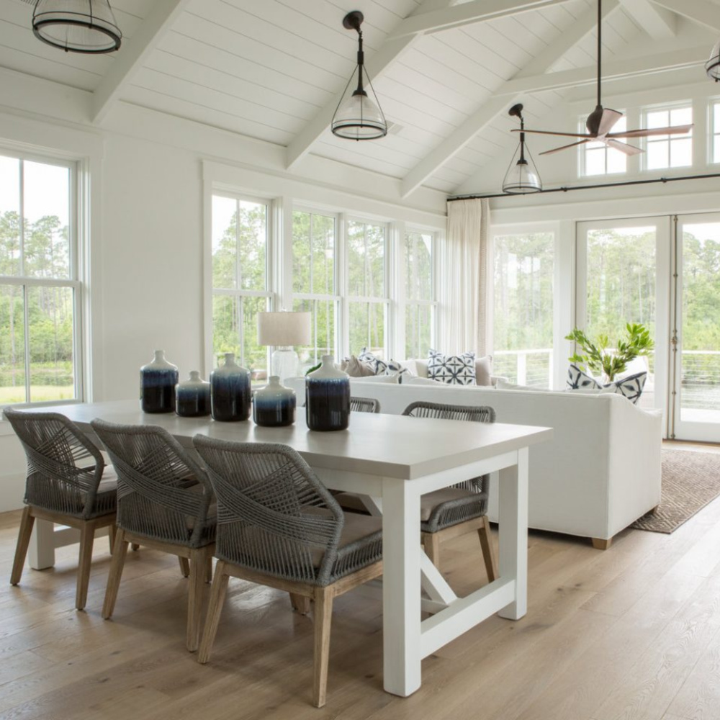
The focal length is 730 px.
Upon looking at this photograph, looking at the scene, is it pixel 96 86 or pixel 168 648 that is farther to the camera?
pixel 96 86

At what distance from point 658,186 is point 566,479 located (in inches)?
189

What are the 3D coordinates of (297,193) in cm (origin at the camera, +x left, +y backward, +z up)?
(55, -641, 146)

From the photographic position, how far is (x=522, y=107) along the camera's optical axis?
25.2 ft

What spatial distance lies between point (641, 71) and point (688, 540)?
4.24 metres

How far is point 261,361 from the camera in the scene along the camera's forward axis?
6.27m

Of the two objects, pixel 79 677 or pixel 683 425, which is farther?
pixel 683 425

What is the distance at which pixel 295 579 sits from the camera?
2244mm

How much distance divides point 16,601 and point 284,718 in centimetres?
152

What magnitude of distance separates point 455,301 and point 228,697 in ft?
22.2

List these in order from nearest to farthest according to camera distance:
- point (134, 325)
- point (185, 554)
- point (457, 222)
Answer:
point (185, 554)
point (134, 325)
point (457, 222)

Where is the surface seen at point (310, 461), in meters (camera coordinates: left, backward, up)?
(0.16, -2.34, -0.32)

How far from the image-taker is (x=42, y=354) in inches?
186

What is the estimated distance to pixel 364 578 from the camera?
93.2 inches

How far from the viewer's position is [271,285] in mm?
6344

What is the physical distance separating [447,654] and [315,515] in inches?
30.3

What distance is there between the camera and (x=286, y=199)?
6.30 meters

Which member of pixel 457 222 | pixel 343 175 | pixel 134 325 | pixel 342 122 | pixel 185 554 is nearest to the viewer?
pixel 185 554

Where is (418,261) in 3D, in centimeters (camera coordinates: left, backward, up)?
(-68, -845, 115)

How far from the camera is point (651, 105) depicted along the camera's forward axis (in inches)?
300

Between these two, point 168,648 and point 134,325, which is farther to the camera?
point 134,325

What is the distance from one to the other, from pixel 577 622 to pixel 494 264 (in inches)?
247

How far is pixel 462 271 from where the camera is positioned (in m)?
8.53
